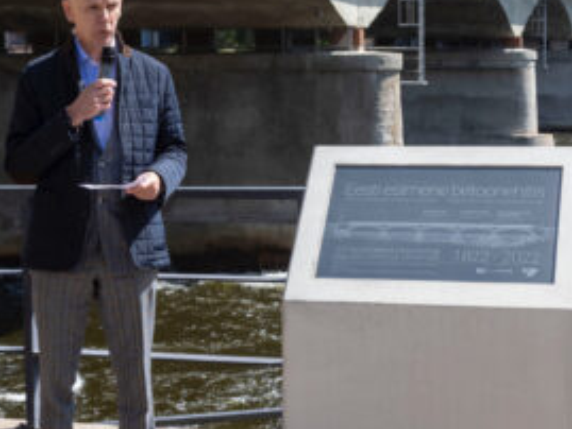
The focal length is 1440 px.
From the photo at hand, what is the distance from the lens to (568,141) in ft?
165

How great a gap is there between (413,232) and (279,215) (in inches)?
661

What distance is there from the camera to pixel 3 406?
45.8ft

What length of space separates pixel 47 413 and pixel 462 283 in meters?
1.59

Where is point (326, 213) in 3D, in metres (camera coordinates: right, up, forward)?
(0.16, 0.00, 5.64)

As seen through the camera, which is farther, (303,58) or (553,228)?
(303,58)

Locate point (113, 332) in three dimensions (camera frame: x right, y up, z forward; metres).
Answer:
(-0.63, -0.43, 5.30)

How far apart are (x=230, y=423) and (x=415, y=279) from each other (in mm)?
7994

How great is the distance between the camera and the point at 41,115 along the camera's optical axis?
5218mm

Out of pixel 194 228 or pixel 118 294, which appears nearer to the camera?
pixel 118 294

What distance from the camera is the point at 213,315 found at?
1863 centimetres

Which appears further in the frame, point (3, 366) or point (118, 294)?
point (3, 366)

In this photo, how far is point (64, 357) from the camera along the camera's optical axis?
525 centimetres

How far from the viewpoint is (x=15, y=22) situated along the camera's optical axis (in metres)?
26.2

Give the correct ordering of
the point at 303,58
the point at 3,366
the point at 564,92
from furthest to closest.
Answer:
the point at 564,92
the point at 303,58
the point at 3,366

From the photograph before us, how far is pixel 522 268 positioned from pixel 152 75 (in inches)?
61.1

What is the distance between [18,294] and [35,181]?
16.6 metres

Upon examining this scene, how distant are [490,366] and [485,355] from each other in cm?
4

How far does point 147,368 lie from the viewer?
547 centimetres

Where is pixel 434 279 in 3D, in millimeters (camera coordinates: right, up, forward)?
(552, -240, 5359)

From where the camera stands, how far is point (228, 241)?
2281 cm

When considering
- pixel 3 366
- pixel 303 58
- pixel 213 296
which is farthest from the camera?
pixel 303 58

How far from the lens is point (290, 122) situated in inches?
965
